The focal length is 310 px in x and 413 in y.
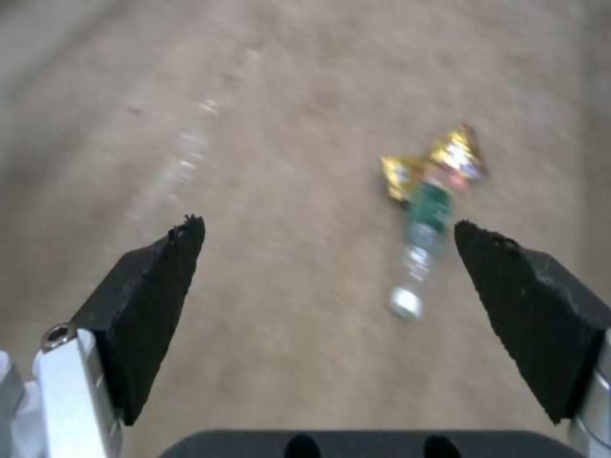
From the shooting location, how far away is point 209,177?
0.512 m

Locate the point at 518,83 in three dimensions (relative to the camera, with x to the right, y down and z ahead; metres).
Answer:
(0.457, -0.239, 0.665)

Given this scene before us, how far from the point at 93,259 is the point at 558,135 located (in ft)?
2.746

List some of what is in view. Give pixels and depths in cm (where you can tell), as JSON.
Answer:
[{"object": "green-labelled clear bottle", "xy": [422, 242]}, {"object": "gold wrapper", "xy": [445, 158], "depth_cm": 53.8}]

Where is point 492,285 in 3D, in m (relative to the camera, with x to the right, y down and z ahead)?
(0.062, 0.014, 0.102)

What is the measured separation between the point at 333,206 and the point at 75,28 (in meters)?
0.619

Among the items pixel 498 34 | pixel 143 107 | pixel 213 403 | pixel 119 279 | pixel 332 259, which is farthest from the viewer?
pixel 498 34

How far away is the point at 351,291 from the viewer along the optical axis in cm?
44.9

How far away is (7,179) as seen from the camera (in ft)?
1.608

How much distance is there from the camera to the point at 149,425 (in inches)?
14.24

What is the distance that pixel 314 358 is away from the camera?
0.408 m

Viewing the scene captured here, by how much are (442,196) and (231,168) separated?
332 millimetres

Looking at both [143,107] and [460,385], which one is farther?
[143,107]

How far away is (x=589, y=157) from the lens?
589mm

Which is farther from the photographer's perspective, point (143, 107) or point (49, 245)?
point (143, 107)

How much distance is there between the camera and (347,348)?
16.39 inches

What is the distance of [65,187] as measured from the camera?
48.8 centimetres

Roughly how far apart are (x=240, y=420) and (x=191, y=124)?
0.385 meters
